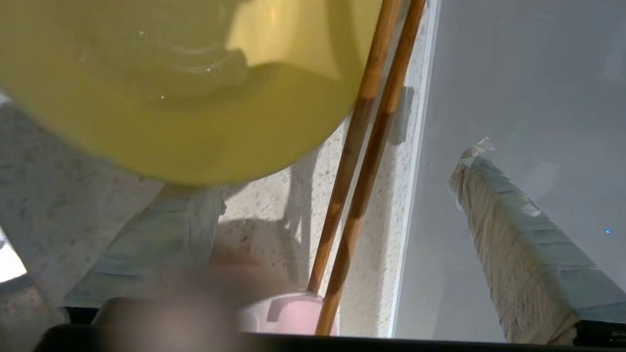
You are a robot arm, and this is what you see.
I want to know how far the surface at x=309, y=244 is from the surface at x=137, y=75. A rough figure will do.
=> ~14 cm.
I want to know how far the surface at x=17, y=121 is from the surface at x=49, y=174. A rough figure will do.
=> ~2 cm.
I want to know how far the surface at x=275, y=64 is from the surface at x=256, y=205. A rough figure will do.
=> ~7 cm.
